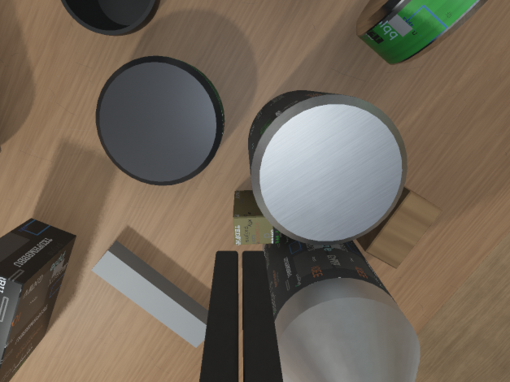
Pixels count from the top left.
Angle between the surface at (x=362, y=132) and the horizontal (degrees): 0
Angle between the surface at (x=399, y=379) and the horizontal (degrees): 59
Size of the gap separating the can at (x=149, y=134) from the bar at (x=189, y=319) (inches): 2.6
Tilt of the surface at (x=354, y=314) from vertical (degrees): 31
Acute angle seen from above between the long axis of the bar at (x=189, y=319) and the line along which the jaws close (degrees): 42
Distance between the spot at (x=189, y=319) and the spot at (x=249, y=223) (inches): 4.6
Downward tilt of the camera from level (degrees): 74
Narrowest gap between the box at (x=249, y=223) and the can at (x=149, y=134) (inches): 1.2
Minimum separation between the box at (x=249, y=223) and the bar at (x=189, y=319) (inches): 3.3
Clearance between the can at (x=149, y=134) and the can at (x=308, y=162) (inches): 0.7
